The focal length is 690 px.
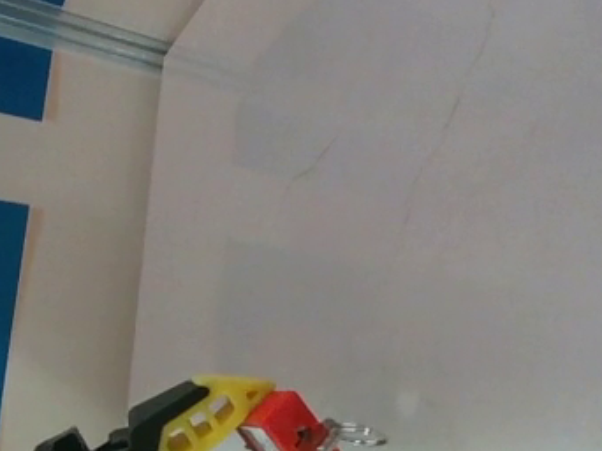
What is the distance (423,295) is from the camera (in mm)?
337

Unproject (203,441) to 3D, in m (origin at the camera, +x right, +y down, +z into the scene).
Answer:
(-0.040, 0.090, 0.289)

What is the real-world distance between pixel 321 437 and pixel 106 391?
0.613 meters

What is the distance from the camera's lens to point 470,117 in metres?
0.327

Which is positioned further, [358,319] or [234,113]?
[234,113]

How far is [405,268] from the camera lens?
35.5cm

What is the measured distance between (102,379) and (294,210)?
1.548ft

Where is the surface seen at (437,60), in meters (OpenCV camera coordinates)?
(0.072, -0.086, 0.360)

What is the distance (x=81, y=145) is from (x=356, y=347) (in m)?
0.628

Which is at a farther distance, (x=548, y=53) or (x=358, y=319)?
(x=358, y=319)

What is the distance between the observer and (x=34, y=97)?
0.896 meters

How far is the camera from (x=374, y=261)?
1.257 feet

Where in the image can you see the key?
(319, 436)

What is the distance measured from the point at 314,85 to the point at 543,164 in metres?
0.245

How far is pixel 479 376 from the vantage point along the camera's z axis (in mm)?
291

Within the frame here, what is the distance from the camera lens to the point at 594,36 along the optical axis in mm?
265

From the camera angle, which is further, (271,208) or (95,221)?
(95,221)

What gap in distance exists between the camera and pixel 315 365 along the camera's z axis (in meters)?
0.424
